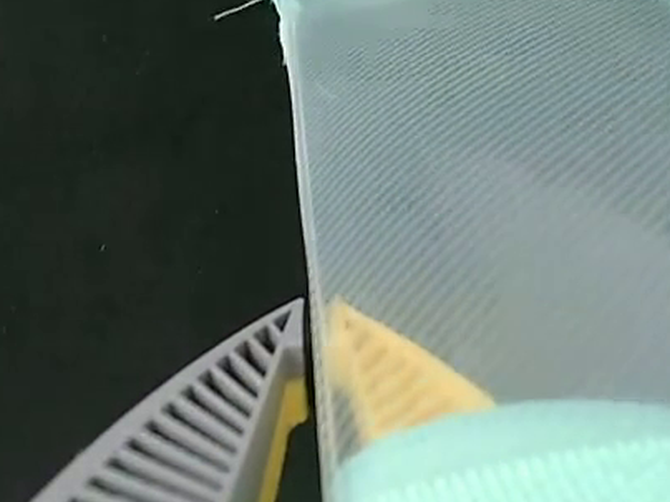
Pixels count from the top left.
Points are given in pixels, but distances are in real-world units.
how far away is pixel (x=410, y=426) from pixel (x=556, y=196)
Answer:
11.6 cm
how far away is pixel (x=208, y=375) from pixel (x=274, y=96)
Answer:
16.2 cm
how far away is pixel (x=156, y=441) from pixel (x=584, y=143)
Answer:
14.4 cm
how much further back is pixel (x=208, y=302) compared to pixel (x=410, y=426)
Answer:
15.8 cm
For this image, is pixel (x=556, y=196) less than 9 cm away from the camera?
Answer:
no
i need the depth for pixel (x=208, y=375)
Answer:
9.6 cm
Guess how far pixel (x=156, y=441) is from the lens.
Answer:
8.4 cm
